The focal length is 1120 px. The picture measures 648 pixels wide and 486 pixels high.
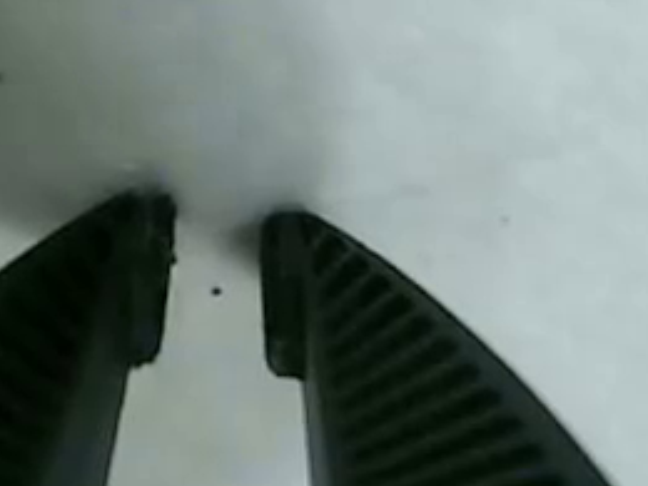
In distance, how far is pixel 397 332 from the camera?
0.355 ft

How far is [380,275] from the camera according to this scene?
4.67 inches

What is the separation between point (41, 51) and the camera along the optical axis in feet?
0.389

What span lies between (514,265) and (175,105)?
4.6 centimetres

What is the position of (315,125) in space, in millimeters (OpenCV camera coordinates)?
(-1, -13, 125)

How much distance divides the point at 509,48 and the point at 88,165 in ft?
0.164

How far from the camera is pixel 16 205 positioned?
13.4cm

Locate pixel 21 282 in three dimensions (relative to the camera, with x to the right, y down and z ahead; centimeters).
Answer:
(-3.0, 0.4, 11.0)

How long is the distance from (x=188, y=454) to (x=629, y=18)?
91 millimetres

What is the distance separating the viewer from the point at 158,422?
0.162m

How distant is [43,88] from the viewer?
0.122 meters

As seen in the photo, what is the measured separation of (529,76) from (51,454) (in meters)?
0.062

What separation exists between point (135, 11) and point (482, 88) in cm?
3.8

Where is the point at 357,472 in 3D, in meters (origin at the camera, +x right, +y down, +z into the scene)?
(0.003, 0.018, 0.094)

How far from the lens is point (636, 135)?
4.92 inches

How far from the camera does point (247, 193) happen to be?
132 millimetres

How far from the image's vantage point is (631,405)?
15.6 centimetres

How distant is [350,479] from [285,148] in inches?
1.78
